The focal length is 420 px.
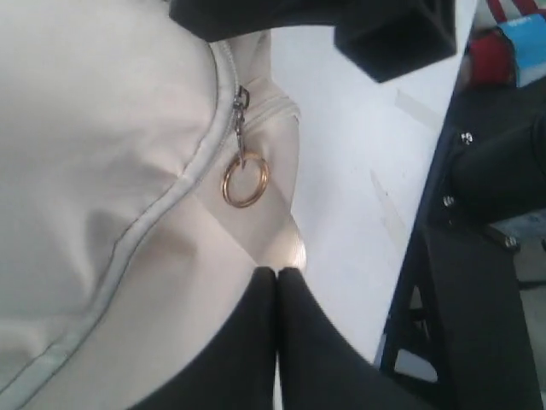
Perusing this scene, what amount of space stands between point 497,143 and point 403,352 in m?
0.181

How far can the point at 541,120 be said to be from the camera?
1.017 ft

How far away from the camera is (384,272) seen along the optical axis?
33.1cm

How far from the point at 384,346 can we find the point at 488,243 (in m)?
0.133

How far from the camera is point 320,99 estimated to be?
1.201 ft

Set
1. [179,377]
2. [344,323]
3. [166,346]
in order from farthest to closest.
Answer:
[344,323], [166,346], [179,377]

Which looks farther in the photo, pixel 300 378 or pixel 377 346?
pixel 377 346

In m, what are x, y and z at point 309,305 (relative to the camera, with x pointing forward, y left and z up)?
(0.093, -0.008, -0.026)

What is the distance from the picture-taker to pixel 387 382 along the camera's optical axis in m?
0.067

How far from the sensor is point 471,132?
39.0 cm

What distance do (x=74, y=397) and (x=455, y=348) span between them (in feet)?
0.847

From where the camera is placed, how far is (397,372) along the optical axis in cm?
30.4

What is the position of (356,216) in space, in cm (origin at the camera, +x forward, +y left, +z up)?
(33.9, -6.8, -2.5)

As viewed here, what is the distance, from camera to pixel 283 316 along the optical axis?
91mm

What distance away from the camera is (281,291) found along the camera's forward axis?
99 mm

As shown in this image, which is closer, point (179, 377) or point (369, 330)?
point (179, 377)

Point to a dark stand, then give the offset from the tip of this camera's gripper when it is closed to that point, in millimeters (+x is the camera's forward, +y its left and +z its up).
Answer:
(478, 283), offset (225, -167, -47)
